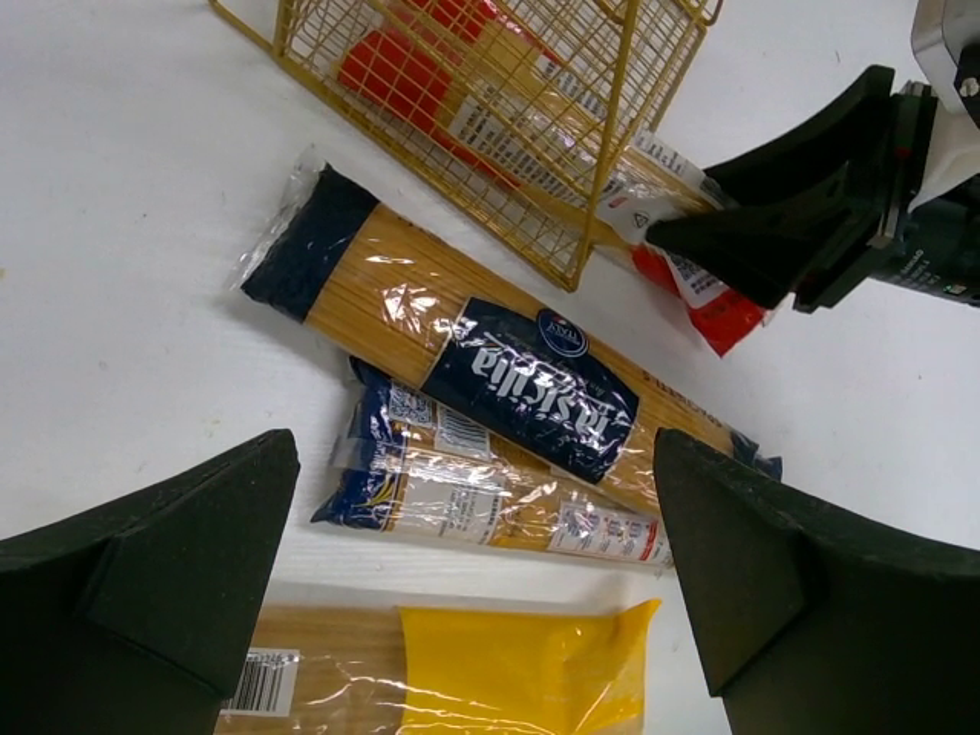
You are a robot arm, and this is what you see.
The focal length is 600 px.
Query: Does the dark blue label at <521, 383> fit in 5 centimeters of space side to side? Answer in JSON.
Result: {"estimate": false}
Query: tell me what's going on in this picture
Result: several clear packs of long dry pasta lie on a white surface near a gold wire basket, while a black gripper at the right holds a pack with red ends that's partly in the basket.
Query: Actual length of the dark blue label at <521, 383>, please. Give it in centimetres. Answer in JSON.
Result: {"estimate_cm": 10.2}
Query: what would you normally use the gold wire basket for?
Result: it's normally used for holding or storing things.
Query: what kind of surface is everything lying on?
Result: it's all on a plain white surface with a few small marks.
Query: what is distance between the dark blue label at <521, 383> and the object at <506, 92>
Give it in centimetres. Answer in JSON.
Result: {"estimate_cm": 14.3}
